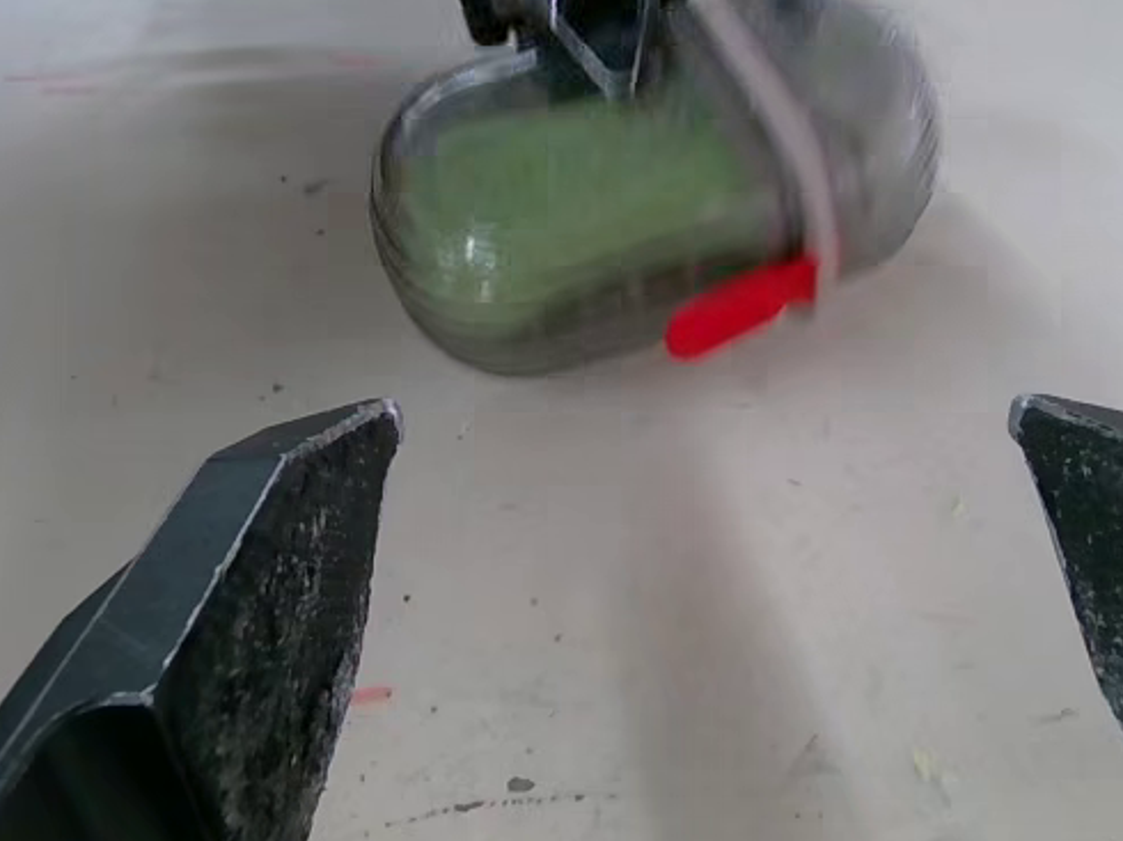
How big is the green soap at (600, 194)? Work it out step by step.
Real size ≈ 6.8 cm
Edges: (404, 251), (739, 155)
Apparent size = √((739 − 404)² + (251 − 155)²) = 348 px
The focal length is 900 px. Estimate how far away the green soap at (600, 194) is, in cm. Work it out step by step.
Depth = focal length × real size / apparent size = 900 × 6.8 / 348 = 17.6 cm
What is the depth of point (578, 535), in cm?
17.1
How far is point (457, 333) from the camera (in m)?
0.18
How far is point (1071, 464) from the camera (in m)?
0.09
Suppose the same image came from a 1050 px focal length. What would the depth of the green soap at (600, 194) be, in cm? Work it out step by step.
Depth = focal length × real size / apparent size = 1050 × 6.8 / 348 = 20.5 cm
